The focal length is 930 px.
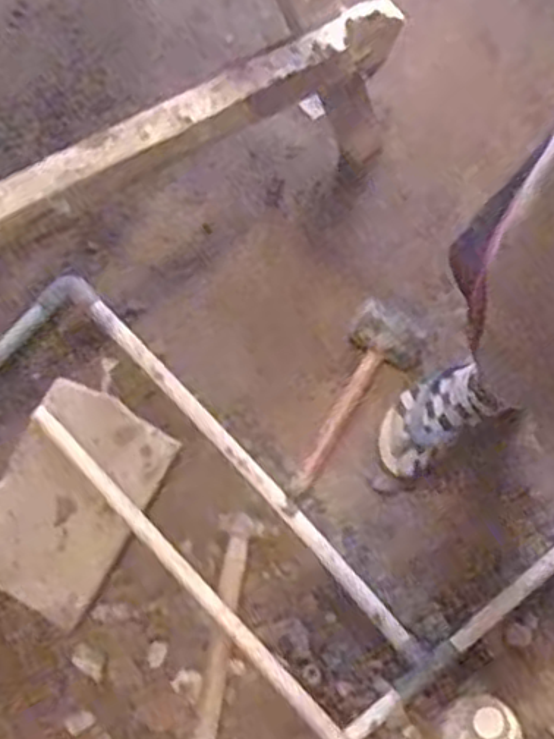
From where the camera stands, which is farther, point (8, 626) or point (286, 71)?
point (8, 626)

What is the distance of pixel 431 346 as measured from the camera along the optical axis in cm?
137.5

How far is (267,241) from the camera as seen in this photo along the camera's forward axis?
1441 millimetres

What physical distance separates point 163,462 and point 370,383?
0.322m

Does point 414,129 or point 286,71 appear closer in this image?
point 286,71

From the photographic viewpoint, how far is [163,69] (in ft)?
5.173

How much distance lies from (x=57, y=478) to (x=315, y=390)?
0.401 meters

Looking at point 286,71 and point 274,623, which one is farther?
point 274,623

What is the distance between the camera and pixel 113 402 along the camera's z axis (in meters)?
1.331

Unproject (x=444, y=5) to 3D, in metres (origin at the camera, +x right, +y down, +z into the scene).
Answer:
(0.263, -0.571, 1.480)

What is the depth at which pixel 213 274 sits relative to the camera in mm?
1435

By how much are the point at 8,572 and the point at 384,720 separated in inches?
22.47

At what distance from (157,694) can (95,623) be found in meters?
0.133

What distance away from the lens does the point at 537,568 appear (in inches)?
51.30

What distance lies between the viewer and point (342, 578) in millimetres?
1329

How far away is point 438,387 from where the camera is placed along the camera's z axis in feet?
4.415

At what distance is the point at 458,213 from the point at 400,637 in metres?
0.641

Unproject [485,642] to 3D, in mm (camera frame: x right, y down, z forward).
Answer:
(290, 380, 1295)

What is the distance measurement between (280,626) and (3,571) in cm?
40.7

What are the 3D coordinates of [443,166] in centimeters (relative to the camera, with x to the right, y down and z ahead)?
(25.4, -31.0, 143.8)

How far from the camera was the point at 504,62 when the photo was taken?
4.625 ft
